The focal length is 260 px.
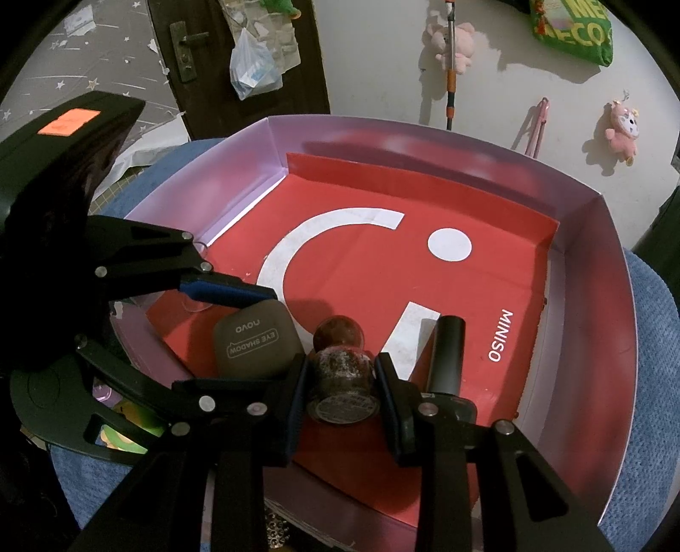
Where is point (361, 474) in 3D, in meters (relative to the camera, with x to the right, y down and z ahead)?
(0.010, 0.086, 0.103)

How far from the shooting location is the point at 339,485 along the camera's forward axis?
0.331 ft

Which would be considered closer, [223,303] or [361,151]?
[223,303]

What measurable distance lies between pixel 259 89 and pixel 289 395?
3.388ft

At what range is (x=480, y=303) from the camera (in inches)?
5.68

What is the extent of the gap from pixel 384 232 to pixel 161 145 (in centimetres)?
79.4

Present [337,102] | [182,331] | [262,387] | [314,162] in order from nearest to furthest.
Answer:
[262,387] → [182,331] → [314,162] → [337,102]

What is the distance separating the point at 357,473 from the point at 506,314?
124mm

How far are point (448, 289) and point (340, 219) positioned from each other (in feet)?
0.33

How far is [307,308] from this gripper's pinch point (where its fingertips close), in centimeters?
4.9

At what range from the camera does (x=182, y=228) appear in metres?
0.20

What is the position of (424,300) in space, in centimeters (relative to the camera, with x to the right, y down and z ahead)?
(5.1, 0.4, 15.4)

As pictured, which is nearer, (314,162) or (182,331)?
(182,331)

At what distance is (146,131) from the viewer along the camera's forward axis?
49.3 cm

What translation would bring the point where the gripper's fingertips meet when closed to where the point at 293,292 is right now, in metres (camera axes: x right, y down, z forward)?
(-0.032, -0.038, 0.042)

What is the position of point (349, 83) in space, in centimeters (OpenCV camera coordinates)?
(4.4, -107.2, 100.5)

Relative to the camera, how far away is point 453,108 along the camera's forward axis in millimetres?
745

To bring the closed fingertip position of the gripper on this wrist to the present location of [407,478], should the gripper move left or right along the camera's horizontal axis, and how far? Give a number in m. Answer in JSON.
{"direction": "right", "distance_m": 0.031}

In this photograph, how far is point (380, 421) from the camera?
0.388ft

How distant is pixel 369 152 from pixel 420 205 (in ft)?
0.21

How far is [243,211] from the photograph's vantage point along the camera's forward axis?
0.23 meters

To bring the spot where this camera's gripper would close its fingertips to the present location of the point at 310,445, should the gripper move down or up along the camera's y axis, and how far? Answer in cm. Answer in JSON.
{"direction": "down", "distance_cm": 3.9}

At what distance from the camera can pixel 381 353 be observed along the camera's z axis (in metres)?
0.12

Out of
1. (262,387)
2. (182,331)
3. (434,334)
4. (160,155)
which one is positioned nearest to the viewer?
(262,387)

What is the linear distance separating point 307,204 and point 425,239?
0.11 m

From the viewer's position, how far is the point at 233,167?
22.2 cm

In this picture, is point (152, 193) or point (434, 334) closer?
point (434, 334)
